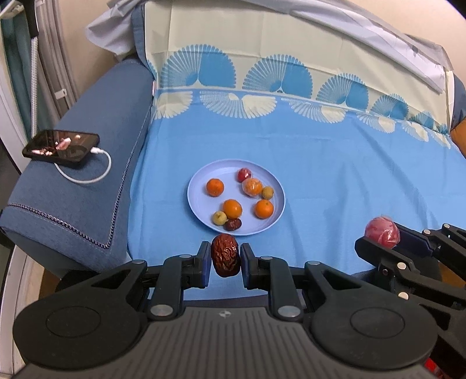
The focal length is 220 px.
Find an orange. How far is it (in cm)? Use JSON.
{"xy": [264, 208], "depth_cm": 40.9}
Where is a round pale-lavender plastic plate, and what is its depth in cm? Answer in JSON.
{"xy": [203, 204], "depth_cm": 43.1}
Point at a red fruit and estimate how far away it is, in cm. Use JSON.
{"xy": [382, 231], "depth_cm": 13.4}
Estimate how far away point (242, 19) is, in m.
0.545
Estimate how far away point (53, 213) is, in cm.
23.0
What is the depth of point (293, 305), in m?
0.062
